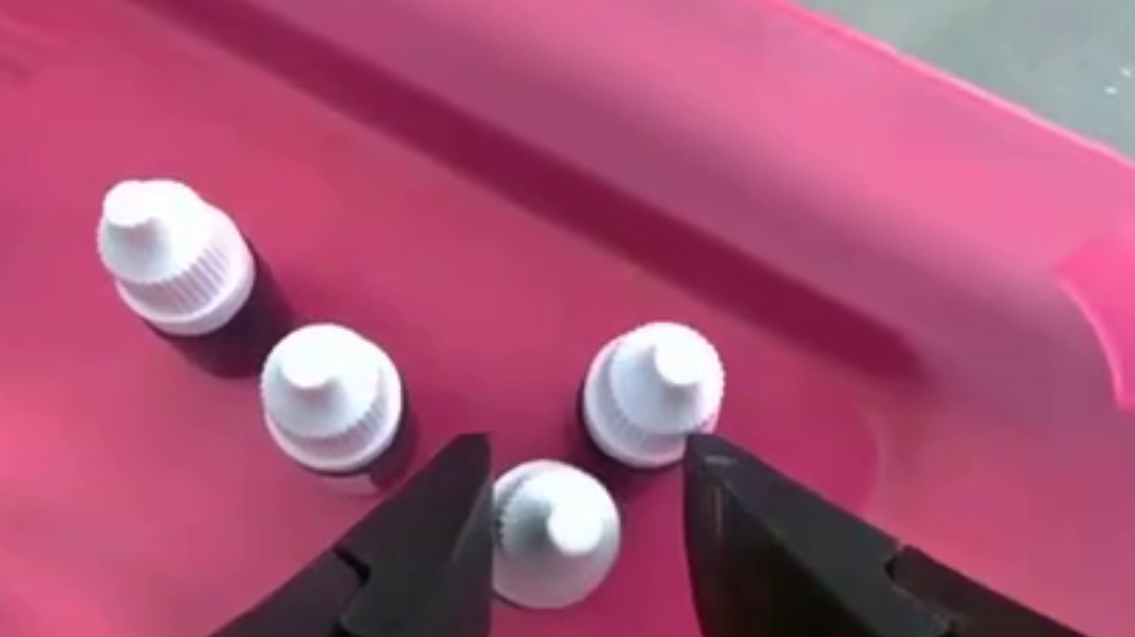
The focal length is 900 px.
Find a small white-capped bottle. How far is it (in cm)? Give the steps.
Pixel: (554, 532)
Edges: (554, 463), (554, 607)
Size in the image = 607 - 463 = 144 px
Physical size ≈ 1.8 cm
Depth = focal length * physical size / size in the image = 900 * 1.8 / 144 = 11.2 cm
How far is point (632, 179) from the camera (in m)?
0.138
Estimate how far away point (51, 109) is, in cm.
16.4
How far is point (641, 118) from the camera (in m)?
0.126
